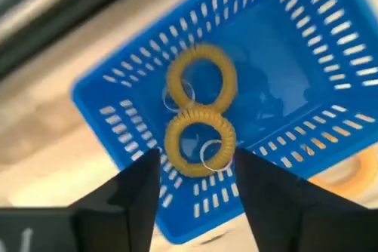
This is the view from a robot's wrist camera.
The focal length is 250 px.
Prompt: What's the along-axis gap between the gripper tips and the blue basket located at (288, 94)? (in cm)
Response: 7.4

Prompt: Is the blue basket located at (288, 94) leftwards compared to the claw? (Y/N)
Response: N.

